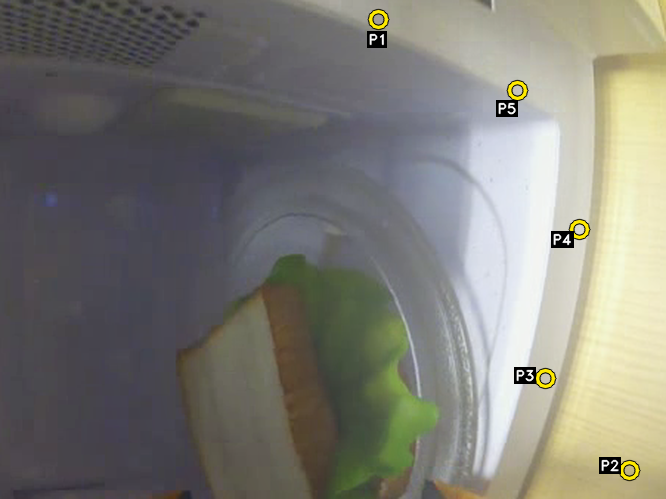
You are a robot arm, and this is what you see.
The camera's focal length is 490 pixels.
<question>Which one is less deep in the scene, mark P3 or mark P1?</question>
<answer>Mark P1.</answer>
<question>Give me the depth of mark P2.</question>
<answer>138 millimeters.</answer>
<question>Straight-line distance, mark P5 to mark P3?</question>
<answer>107 millimeters.</answer>
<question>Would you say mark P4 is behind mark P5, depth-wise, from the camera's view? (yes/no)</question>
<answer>Yes.</answer>
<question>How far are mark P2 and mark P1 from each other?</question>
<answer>188 millimeters.</answer>
